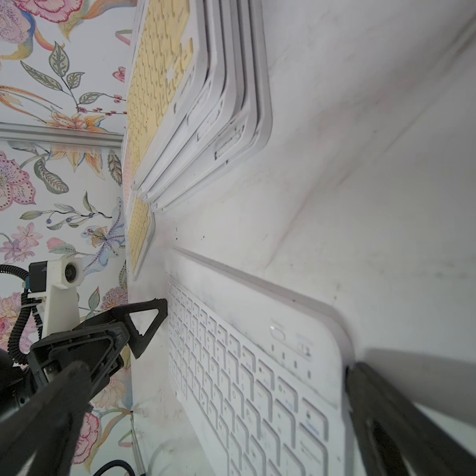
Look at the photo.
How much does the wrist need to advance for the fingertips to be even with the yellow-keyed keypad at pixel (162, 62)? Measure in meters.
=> Approx. 0.152 meters.
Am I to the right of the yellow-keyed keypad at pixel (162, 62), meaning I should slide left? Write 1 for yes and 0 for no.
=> 1
